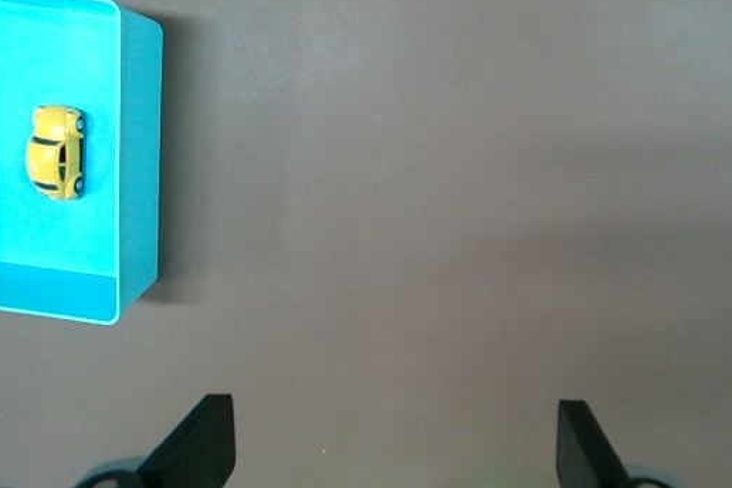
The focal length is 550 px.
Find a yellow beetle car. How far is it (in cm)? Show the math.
Pixel: (56, 142)
Endpoints: (54, 197), (56, 105)
Size in pixels = √((56 − 54)² + (197 − 105)²) = 92 px
Real size ≈ 10.1 cm
Distance from the camera = focal length × real size ÷ size in pixels = 550 × 10.1 ÷ 92 = 60.4 cm
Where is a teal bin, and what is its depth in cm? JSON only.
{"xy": [78, 258], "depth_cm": 65.4}
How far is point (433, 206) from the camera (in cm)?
63.5
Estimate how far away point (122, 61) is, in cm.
51.2
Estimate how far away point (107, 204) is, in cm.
63.8
